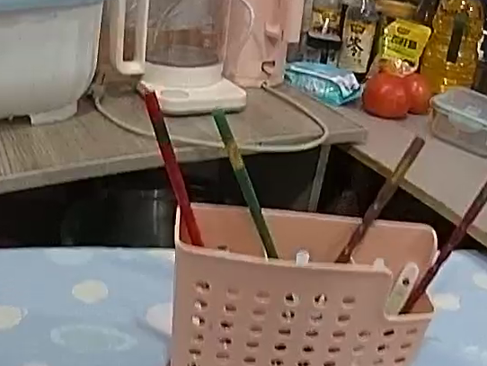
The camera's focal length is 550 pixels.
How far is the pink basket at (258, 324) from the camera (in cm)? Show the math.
Physical span ≈ 18.0 cm
Opposite edges: (174, 308), (427, 327)
Span in the image = √((427 - 174)² + (327 - 308)²) = 254 px
Distance from the camera = focal length · physical span / span in the image = 550 · 18.0 / 254 = 39.0 cm
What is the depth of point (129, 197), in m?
0.84
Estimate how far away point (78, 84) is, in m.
0.67
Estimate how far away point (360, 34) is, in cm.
108.0
